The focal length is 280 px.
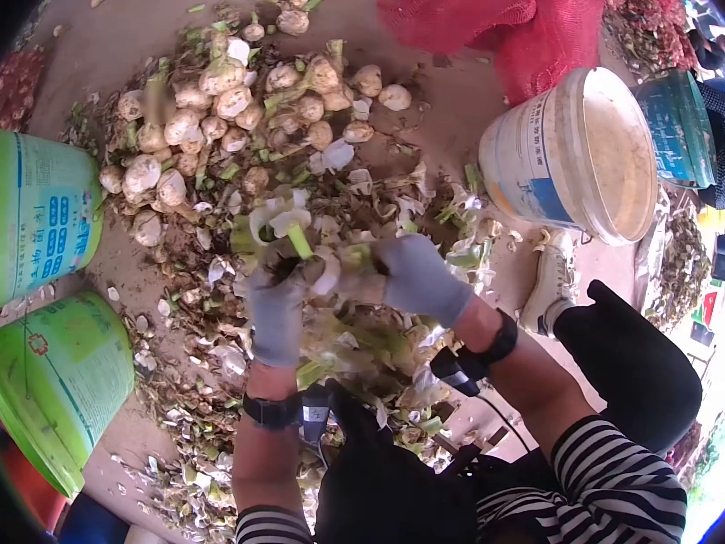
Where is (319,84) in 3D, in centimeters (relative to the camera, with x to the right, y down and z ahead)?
(-5.9, -24.4, 30.1)

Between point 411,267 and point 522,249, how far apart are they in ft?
1.226

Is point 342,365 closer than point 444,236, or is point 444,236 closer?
point 342,365

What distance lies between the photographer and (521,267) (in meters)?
0.512

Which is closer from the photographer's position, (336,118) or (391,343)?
(391,343)

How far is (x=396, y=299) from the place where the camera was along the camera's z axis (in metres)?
0.267

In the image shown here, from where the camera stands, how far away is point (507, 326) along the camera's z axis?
0.857 feet

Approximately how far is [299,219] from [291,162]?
0.165 metres

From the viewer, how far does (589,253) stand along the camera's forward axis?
1.822 feet

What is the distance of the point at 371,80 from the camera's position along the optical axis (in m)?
0.351

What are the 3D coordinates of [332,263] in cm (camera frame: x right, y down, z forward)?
(-3.2, -0.8, 29.2)

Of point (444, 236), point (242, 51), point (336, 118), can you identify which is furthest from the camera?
point (444, 236)

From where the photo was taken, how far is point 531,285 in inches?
20.84

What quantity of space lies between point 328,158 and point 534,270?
47.4 centimetres

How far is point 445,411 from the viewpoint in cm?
55.4

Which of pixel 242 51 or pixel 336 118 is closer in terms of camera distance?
pixel 242 51

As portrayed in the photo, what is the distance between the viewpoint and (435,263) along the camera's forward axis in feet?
0.862

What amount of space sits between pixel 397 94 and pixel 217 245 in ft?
1.239

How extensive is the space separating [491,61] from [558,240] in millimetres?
402

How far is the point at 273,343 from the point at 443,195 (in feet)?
1.172

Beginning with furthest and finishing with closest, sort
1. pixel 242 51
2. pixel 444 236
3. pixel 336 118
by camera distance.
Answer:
pixel 444 236 > pixel 336 118 > pixel 242 51

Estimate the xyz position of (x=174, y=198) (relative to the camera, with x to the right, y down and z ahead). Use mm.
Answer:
(-269, -102, 320)

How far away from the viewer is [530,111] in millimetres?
296
